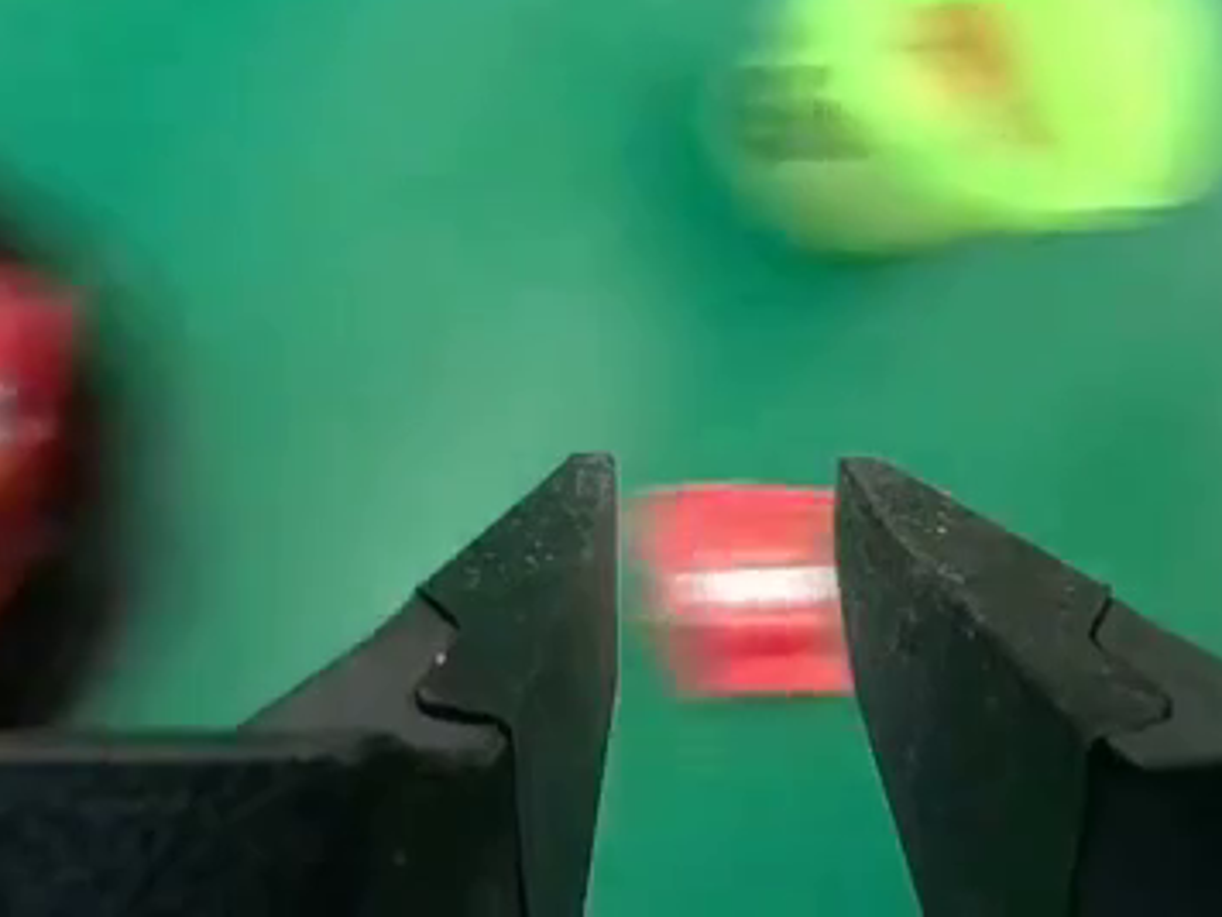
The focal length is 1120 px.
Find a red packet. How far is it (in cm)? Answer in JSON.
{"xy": [739, 537], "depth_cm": 40.0}
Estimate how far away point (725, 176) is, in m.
0.45
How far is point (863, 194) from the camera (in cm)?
41.5
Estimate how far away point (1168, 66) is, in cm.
41.7
